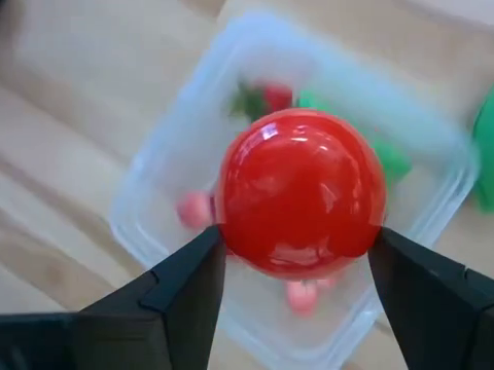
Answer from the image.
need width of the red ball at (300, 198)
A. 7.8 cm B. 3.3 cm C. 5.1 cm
C. 5.1 cm
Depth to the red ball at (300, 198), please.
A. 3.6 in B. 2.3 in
A. 3.6 in
